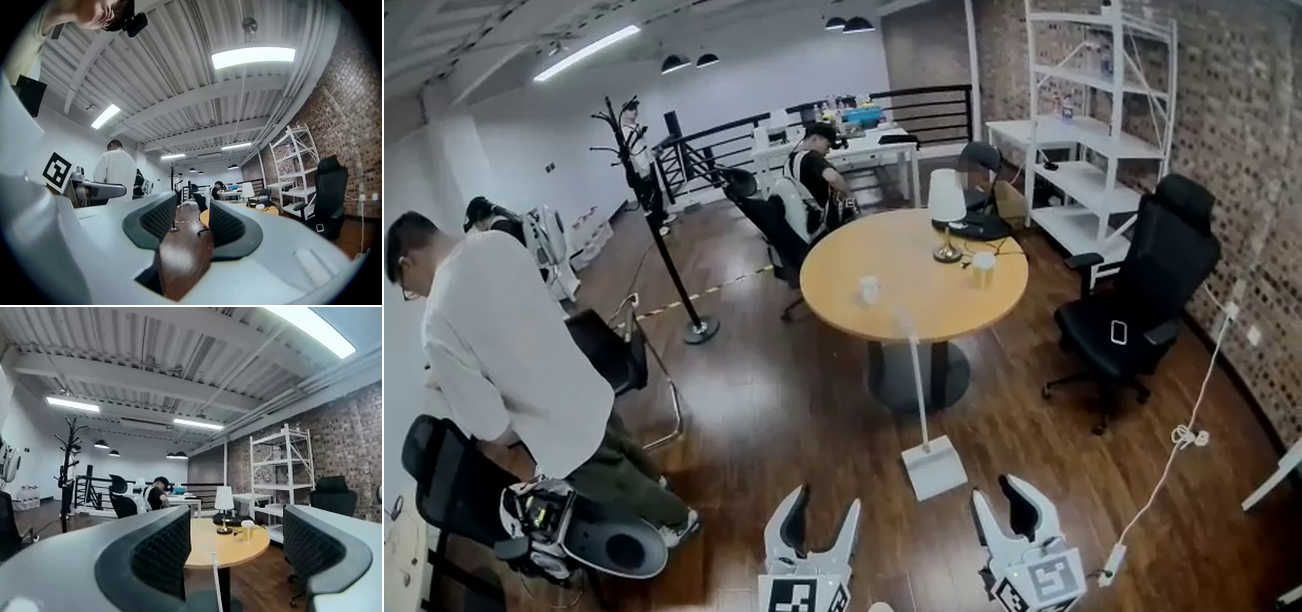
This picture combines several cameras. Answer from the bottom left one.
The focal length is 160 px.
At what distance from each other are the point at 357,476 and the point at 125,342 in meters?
3.723

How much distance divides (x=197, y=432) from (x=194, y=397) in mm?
2606

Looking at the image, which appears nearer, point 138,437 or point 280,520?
point 280,520

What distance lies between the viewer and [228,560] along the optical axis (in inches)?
30.65

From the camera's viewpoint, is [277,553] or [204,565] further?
[277,553]

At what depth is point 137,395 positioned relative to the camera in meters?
3.562

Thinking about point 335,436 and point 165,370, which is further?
point 165,370

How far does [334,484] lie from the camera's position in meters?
1.143

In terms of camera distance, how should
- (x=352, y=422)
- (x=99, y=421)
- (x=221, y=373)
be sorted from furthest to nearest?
1. (x=99, y=421)
2. (x=221, y=373)
3. (x=352, y=422)

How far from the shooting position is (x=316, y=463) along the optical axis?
6.640 feet

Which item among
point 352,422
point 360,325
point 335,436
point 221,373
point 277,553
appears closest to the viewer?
point 360,325

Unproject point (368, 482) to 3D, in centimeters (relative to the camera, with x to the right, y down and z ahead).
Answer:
(216.5, 42.3, 122.6)

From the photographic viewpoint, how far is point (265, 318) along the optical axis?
1.190m

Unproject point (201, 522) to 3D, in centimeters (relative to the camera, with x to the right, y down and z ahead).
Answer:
(8.7, 62.3, 157.0)

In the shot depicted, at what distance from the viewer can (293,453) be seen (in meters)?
2.471

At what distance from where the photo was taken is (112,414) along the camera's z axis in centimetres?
416.6

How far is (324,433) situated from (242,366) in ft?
5.458

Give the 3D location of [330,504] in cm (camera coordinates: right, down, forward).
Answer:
(126.2, 48.6, 111.7)

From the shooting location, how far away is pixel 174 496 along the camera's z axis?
10.731 feet

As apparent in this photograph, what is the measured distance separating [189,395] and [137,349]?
1149 millimetres

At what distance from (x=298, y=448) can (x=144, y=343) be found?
9.813 ft

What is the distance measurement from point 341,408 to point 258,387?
1600mm

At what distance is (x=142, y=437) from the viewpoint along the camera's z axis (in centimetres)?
552.9
